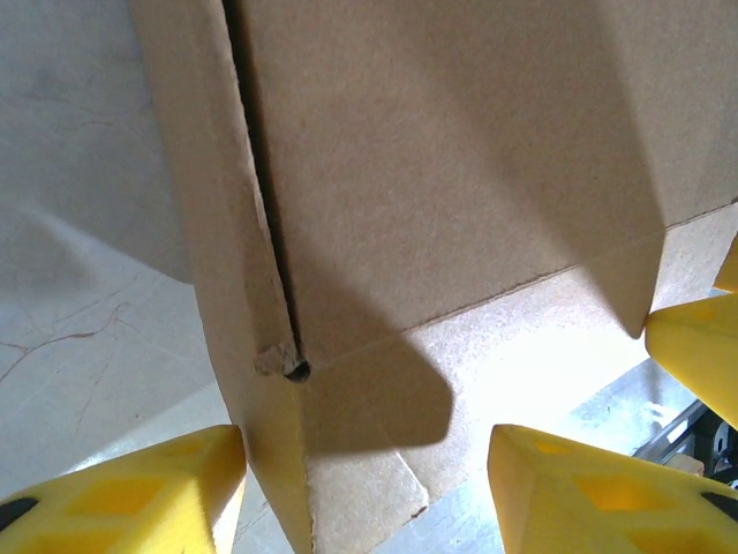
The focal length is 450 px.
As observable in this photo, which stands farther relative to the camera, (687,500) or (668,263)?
(668,263)

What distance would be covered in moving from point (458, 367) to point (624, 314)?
0.059 meters

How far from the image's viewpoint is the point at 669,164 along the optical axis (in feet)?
0.355

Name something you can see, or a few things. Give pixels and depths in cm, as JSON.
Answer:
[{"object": "paper box", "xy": [461, 172], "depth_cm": 7.1}]

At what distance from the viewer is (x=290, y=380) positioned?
0.212 feet

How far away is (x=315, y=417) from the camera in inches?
2.68

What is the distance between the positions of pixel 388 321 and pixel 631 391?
21.1cm

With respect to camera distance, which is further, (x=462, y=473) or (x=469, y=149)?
(x=462, y=473)

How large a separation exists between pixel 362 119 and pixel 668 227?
9.7 cm

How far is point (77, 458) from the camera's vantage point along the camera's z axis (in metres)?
0.097

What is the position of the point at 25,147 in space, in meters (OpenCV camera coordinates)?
(-0.062, -0.024, 0.083)

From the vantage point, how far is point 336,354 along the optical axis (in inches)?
2.63

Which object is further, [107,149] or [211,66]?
[107,149]

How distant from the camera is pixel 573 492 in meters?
0.064

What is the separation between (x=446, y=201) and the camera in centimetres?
7.1

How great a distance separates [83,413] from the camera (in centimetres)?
9.6

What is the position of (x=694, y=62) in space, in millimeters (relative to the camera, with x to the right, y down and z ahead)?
(78, -50, 105)
